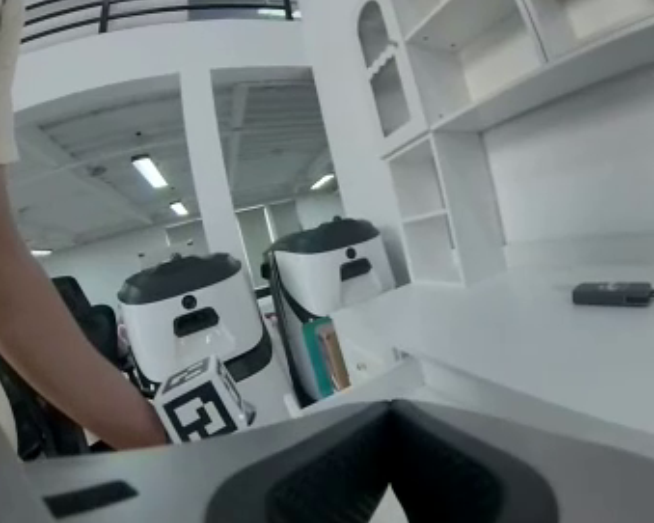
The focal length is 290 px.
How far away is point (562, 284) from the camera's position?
58.6cm

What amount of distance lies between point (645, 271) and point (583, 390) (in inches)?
19.30

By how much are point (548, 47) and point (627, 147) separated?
34.7 centimetres

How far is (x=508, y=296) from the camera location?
25.71 inches

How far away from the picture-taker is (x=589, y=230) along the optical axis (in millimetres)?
614

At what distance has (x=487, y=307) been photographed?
2.085 ft

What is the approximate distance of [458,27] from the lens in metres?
0.703

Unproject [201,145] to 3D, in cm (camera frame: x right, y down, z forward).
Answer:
(-85.6, -75.6, 184.7)

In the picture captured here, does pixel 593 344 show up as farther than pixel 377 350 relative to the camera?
No

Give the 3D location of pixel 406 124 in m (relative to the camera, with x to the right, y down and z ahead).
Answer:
(0.253, -0.464, 0.889)

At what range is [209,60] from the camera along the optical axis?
5.962ft

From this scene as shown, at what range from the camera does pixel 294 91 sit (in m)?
2.711

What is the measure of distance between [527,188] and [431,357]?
68.1cm

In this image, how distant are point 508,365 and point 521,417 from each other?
8.8cm

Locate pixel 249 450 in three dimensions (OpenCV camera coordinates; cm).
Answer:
(-2.1, 4.8, 6.8)

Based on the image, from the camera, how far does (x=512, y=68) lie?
0.682 metres

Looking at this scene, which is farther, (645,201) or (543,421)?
(645,201)

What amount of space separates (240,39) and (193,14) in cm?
68.0

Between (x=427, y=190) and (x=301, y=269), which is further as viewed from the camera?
(x=301, y=269)

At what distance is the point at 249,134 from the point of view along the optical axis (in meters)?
3.494

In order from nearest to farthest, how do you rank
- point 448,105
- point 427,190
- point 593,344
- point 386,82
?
point 593,344, point 448,105, point 386,82, point 427,190

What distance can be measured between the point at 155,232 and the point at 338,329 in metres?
5.860

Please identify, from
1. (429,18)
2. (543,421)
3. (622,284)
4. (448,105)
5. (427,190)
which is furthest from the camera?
(427,190)
